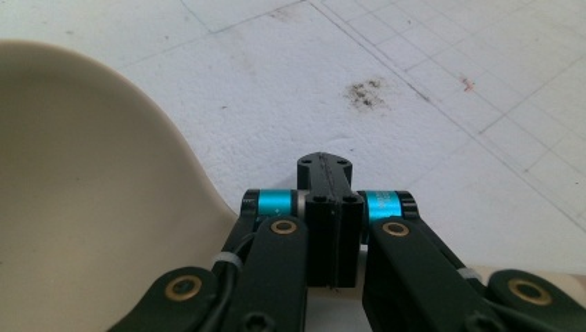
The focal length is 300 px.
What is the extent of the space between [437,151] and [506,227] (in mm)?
39

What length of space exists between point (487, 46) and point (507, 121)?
0.056m

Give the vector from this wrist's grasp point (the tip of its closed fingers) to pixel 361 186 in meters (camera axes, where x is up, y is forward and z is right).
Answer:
(0.000, 0.006, 0.017)

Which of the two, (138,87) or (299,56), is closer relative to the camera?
(138,87)

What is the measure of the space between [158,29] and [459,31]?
0.565 ft

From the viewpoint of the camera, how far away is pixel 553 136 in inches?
5.48

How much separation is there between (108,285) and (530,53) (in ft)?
0.753

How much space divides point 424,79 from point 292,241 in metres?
0.128

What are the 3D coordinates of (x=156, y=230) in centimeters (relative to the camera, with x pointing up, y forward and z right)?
(-2.0, 9.2, -4.2)

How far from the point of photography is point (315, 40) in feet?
0.536

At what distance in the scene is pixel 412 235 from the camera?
6.6 centimetres

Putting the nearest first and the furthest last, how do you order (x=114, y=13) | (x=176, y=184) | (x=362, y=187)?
(x=176, y=184)
(x=362, y=187)
(x=114, y=13)

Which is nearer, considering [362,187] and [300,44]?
[362,187]

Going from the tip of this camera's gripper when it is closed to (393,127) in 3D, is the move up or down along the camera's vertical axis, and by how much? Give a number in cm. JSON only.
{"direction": "up", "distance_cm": 2.5}

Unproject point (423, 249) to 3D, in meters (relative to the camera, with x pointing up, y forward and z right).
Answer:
(-0.017, 0.061, 0.027)

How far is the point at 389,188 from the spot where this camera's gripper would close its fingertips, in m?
0.029

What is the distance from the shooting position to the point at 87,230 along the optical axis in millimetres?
91

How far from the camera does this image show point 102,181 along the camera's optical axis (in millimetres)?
98

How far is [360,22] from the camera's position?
17.4cm

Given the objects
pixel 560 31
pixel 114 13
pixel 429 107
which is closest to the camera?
pixel 429 107

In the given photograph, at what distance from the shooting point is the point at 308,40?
0.534 ft

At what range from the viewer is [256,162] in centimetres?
12.1

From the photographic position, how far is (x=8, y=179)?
0.093 meters

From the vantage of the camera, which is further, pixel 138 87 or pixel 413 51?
pixel 413 51

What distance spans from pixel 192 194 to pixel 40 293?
0.156 feet

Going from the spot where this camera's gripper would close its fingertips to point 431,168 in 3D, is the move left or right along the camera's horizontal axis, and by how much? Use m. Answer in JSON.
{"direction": "right", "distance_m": 0.049}

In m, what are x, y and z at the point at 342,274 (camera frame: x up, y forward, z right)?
(-0.027, 0.075, 0.012)
